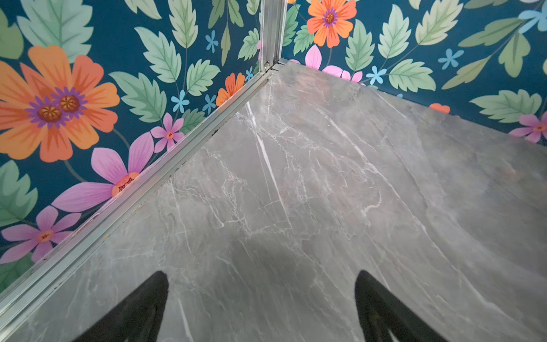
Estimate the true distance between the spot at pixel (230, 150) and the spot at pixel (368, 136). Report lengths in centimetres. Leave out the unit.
20.6
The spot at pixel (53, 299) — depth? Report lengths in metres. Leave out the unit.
0.155
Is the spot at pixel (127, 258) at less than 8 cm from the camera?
Nope.
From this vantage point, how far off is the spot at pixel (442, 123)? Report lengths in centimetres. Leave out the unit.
30.7
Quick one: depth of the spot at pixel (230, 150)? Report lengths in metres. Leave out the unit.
0.258
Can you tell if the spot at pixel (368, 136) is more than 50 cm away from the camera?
Nope.
